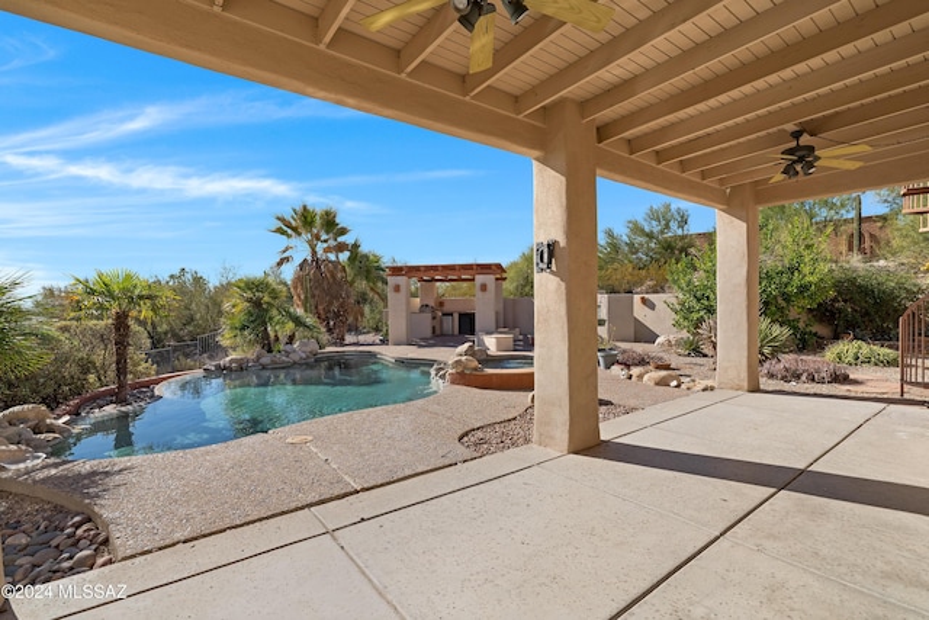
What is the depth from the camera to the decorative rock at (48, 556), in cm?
284.6
